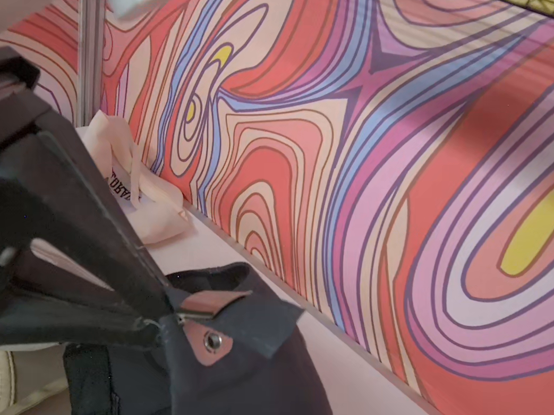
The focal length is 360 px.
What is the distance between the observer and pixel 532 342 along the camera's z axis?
0.436 metres

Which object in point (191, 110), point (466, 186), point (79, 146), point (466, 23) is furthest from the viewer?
point (191, 110)

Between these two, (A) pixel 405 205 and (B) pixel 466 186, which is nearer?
(B) pixel 466 186

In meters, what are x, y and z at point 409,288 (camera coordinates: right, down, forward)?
(0.165, 0.101, 0.496)

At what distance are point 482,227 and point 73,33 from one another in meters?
0.733

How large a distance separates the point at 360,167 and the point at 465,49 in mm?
151

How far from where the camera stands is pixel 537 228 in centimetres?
41.5

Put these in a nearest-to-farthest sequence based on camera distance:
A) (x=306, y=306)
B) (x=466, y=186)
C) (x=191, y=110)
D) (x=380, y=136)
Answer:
(x=466, y=186), (x=380, y=136), (x=306, y=306), (x=191, y=110)

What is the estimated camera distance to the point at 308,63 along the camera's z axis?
502 mm

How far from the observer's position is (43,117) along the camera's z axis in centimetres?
10.4

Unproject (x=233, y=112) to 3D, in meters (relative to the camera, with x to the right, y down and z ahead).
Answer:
(-0.075, -0.139, 0.579)

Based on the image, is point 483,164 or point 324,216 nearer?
point 483,164

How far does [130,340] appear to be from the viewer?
0.116m

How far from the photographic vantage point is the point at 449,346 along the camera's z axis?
1.585ft

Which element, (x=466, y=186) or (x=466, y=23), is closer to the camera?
(x=466, y=23)

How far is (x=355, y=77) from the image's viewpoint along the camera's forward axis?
47.7 cm

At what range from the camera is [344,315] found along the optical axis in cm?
55.0

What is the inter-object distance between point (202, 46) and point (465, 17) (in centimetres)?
35.3

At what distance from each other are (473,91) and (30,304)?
441 millimetres

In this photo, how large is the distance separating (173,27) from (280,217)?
13.58 inches

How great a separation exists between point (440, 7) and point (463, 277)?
0.897 feet

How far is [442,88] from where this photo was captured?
433 mm

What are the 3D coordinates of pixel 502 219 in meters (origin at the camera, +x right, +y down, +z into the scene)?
(0.231, 0.016, 0.430)
